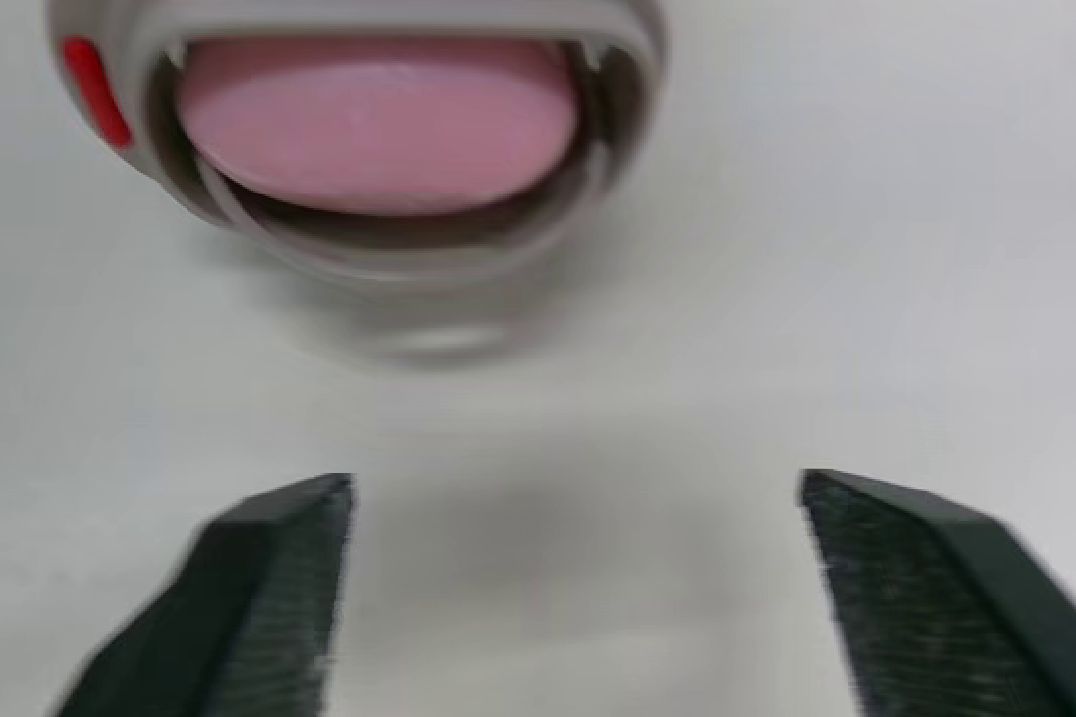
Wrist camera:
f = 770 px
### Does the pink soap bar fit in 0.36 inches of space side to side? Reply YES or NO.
NO

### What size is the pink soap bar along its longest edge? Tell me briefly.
Tip to tip, the pink soap bar measures about 1.8 inches.

